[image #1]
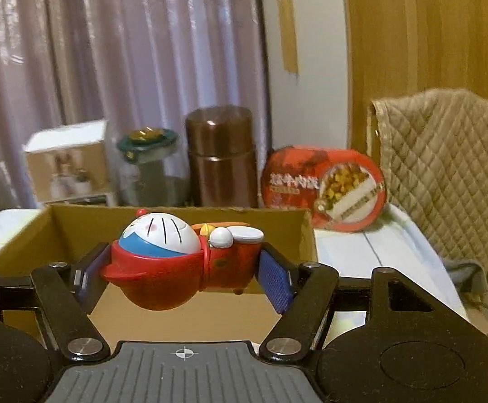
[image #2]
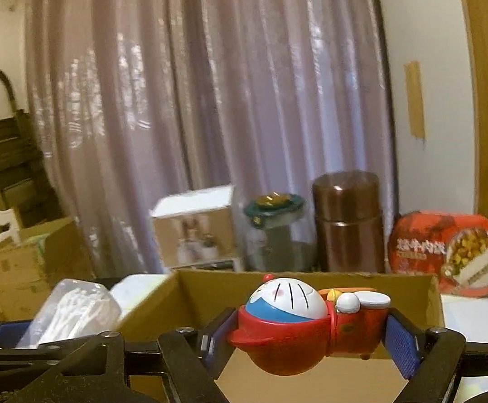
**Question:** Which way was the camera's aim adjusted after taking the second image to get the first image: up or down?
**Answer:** down

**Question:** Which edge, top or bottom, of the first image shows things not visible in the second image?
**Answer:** bottom

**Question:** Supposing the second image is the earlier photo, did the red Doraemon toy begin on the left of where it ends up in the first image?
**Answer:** no

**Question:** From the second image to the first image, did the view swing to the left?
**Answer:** no

